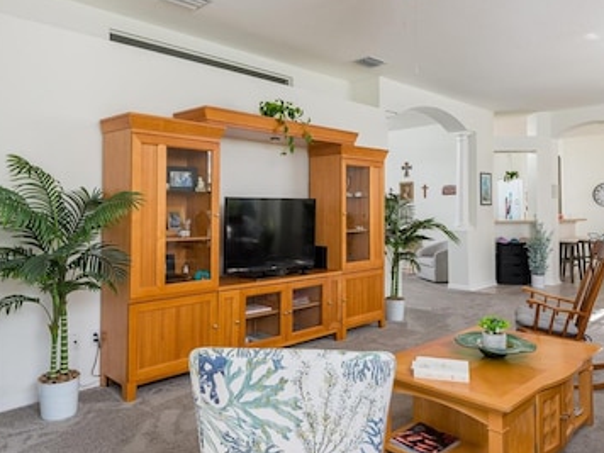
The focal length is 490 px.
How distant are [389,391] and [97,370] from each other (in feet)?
8.95

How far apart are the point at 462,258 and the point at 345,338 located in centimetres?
354

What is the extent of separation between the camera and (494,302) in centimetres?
649

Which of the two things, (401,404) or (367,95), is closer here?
(401,404)

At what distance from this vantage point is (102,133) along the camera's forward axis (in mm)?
3510

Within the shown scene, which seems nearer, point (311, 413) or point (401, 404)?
point (311, 413)

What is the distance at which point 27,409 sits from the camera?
3.15 metres

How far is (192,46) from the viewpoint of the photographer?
462cm

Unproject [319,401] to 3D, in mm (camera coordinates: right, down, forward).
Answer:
(54, 521, 1487)

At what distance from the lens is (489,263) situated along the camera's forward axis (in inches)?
312

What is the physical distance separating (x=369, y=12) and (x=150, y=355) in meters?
3.15

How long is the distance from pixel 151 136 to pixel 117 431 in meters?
1.84

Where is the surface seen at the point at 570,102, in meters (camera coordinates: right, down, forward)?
(4.12, -1.91, 7.43)

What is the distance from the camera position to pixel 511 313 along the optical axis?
19.3ft

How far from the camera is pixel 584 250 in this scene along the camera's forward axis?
9.20 m

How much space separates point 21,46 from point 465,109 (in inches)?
241

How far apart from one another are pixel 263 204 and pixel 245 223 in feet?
0.83

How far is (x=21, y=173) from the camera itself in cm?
311

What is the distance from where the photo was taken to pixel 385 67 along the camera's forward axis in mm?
5545

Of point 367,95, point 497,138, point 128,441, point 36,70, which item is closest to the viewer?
point 128,441

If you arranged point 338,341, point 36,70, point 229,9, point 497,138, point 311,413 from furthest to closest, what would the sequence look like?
point 497,138 → point 338,341 → point 229,9 → point 36,70 → point 311,413

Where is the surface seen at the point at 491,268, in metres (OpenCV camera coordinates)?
(3.07, 0.68, 7.95)

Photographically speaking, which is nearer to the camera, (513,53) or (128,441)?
(128,441)
